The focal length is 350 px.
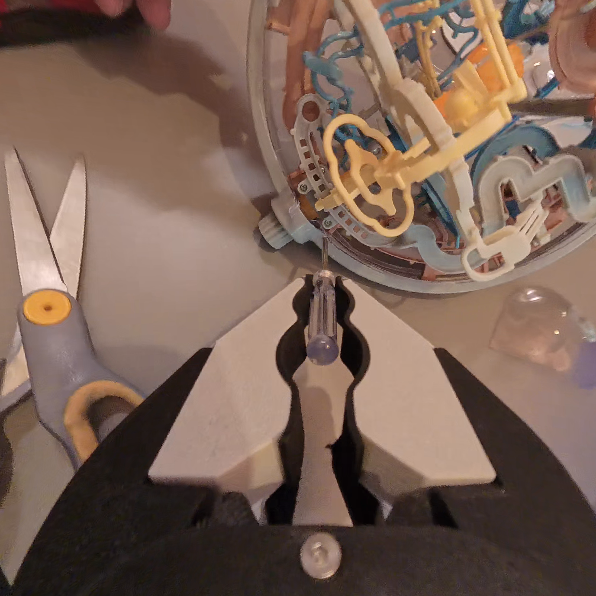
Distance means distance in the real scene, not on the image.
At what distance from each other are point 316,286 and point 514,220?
0.109 metres

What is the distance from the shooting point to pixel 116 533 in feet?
0.183

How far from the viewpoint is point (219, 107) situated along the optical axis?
0.242 meters

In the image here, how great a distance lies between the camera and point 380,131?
15.2 cm

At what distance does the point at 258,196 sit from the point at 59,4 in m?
0.163

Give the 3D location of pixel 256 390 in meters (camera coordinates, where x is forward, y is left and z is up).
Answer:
(0.081, 0.009, -0.022)

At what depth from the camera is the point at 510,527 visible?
0.052 metres

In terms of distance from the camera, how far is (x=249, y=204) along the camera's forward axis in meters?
0.223

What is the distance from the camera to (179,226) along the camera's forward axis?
208mm

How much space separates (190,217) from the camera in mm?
211

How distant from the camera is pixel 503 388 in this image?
0.709ft

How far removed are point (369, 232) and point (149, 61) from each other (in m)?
0.189

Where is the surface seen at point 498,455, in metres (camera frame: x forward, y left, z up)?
(0.063, -0.039, -0.031)

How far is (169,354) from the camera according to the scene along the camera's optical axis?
18.3cm

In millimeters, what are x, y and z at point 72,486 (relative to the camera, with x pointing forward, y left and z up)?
(63, 39, -33)

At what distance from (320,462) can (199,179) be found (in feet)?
0.584
